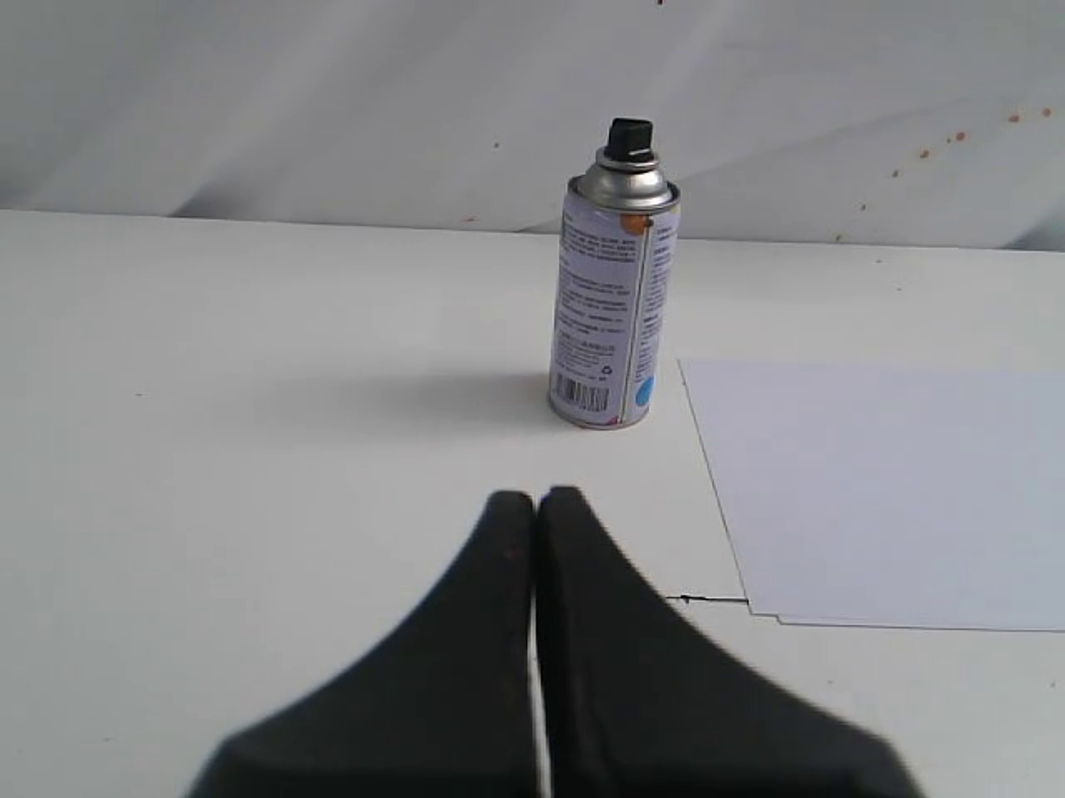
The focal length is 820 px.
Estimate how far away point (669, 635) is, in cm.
7.9
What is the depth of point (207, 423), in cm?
44.7
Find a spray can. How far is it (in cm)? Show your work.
Location: (611, 298)
Edge pixels: (597, 427), (631, 118)
Span in the image = √((631 − 597)² + (427 − 118)²) = 311 px
Actual span ≈ 16.5 cm
Depth = focal length × actual span ÷ span in the image = 820 × 16.5 ÷ 311 = 43.5 cm
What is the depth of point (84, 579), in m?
0.350
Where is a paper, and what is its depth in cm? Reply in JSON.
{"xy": [882, 489], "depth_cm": 42.7}
